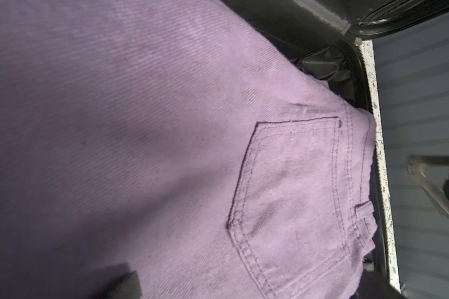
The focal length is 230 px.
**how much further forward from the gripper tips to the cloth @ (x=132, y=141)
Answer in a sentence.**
For the fingertips to be even with the cloth @ (x=132, y=141), the arm must advance 2.2 centimetres.

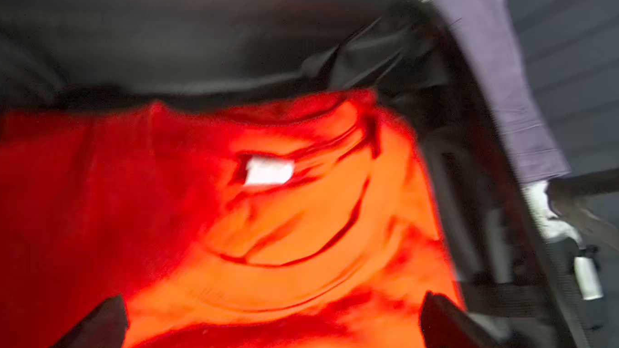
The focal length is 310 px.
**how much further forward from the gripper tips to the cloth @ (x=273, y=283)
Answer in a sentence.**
For the fingertips to be even with the cloth @ (x=273, y=283), the arm must advance 5.3 centimetres.

